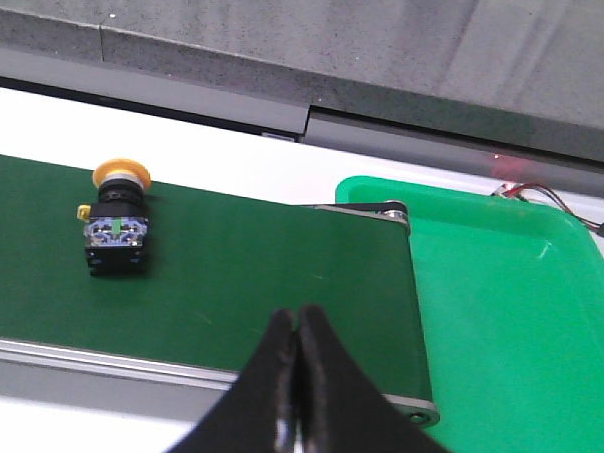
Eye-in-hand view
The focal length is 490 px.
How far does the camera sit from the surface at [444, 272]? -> It's roughly 46.3 cm from the lens.
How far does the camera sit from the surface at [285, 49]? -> It's roughly 51.9 cm from the lens.
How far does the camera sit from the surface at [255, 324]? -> It's roughly 30.9 cm from the lens.
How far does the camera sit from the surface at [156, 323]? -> It's roughly 29.6 cm from the lens.
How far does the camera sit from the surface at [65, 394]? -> It's roughly 32.4 cm from the lens.
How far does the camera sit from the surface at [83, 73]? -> It's roughly 52.3 cm from the lens.
